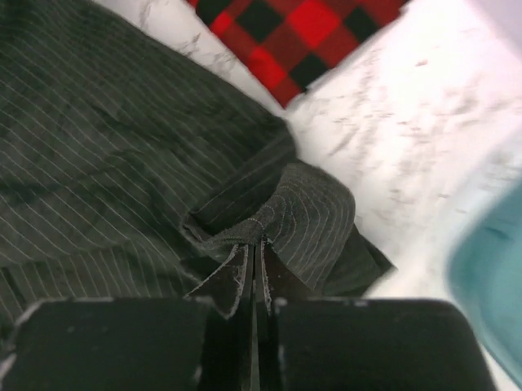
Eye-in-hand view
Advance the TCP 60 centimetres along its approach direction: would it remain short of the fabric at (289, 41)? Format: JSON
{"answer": false}
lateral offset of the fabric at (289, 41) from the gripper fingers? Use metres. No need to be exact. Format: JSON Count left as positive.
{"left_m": -0.03}
